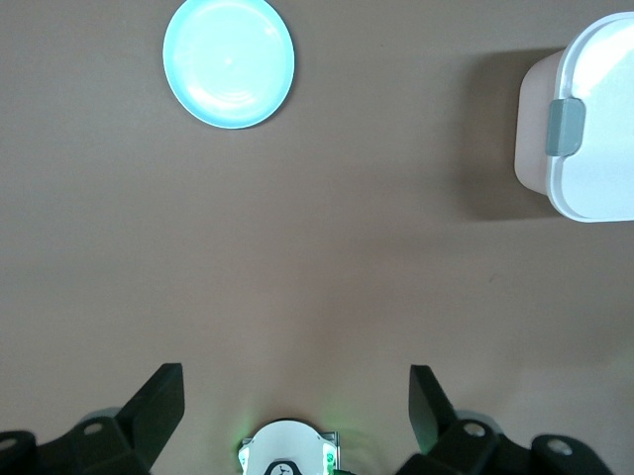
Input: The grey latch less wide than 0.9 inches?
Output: No
